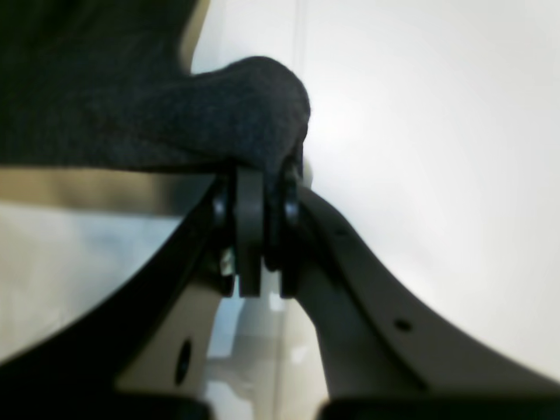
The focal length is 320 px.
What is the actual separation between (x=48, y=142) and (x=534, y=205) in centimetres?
24.0

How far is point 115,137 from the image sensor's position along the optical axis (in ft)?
0.473

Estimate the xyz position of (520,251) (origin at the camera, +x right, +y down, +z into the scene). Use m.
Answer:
(0.118, 0.020, 0.162)

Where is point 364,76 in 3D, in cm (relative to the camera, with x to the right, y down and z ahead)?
(4.4, -7.0, 16.8)

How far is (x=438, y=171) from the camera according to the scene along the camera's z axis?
0.166m

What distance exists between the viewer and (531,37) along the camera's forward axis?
16.3cm

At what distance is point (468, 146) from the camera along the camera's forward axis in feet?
0.540

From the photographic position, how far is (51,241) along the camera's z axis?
0.521ft

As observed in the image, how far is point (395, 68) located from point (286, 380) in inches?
6.95

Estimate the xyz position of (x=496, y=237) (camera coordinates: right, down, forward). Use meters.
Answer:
(0.107, 0.013, 0.163)

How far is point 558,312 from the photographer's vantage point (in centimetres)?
16.1

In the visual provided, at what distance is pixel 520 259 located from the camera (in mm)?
162

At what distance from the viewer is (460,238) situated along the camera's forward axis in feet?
0.540

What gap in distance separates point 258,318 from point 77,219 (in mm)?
108

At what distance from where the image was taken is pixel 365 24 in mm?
168

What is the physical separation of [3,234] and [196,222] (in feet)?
0.470

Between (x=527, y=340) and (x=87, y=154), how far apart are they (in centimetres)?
23.2

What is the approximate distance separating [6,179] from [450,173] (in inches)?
8.87
